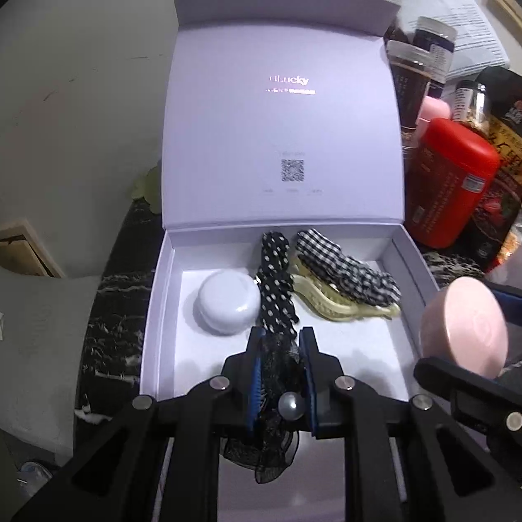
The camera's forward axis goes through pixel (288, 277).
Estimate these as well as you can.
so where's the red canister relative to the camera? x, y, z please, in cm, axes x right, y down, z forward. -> (18.0, -9.0, 22.3)
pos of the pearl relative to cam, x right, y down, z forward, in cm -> (0.4, 5.1, 8.2)
